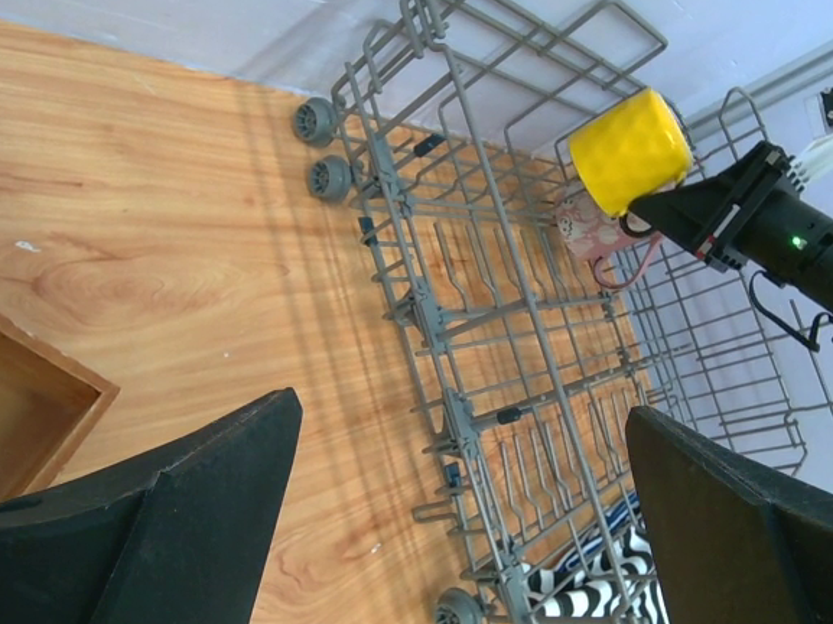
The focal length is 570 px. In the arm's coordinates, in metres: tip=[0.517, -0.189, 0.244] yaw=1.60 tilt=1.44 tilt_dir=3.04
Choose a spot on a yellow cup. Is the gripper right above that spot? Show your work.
Yellow cup: pixel (630, 152)
Spot straight below the gripper: (154, 519)
Error right in the image ≈ 0.244 m
Error up in the image ≈ 0.324 m
Image right, in the arm's axes = (cos(yaw), sin(yaw)) = (cos(1.60), sin(1.60)) = (-0.029, 1.000)
Image up, in the arm's axes = (-sin(yaw), cos(yaw)) = (-1.000, -0.029)
Move = error right * image right + error up * image up = 0.244 * (-0.029, 1.000) + 0.324 * (-1.000, -0.029) = (-0.331, 0.235) m
New position = tip + move = (0.517, -0.189) + (-0.331, 0.235) = (0.186, 0.046) m
Length of the move = sqrt((-0.331)^2 + 0.235^2) = 0.406 m
Lined up (within 0.02 m)? 0.406 >= 0.02, so no
